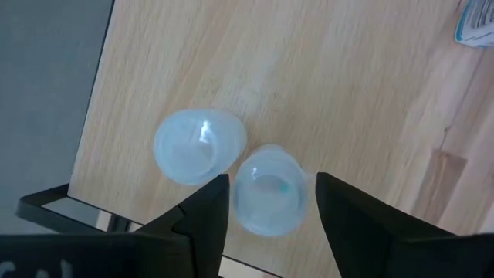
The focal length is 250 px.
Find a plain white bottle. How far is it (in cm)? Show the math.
Location: (270, 201)
Opposite edges: (234, 190), (306, 190)
Apparent span = 306 − 234 = 72 px
Actual span ≈ 3.0 cm
Distance = focal length × actual span / apparent span = 250 × 3.0 / 72 = 10.4 cm
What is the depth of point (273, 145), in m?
0.155
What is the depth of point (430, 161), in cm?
28.5
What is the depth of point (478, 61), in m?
0.271
